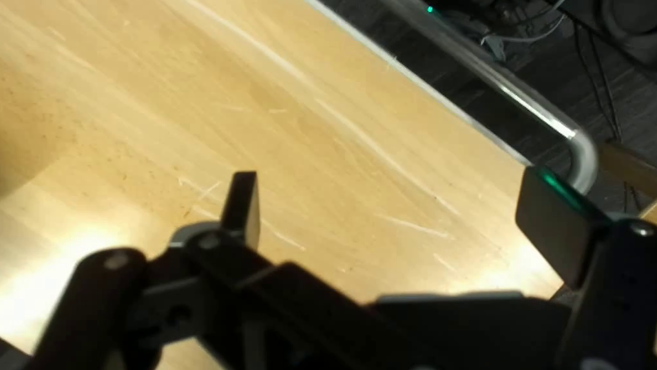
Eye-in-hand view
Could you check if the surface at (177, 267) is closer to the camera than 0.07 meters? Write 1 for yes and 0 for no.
0
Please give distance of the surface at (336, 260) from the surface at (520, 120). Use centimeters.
I get 93.8 centimeters.
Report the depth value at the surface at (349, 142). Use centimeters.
It's roughly 43.5 centimeters from the lens.
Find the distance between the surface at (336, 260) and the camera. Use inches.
It's 18.0 inches away.
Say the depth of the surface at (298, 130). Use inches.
Looks like 17.1 inches.
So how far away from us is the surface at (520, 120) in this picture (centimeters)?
I'd estimate 122.1 centimeters.
